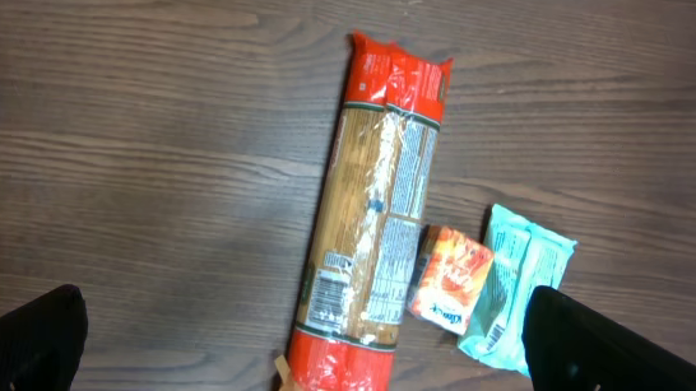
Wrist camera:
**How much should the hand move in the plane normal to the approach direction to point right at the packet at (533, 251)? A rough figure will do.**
right 20cm, down 15cm

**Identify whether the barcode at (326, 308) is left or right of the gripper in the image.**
right

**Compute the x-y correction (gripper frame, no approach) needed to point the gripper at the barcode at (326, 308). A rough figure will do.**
right 2cm, down 17cm

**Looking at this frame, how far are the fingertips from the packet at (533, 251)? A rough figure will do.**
32cm

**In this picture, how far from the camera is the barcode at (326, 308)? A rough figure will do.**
32cm

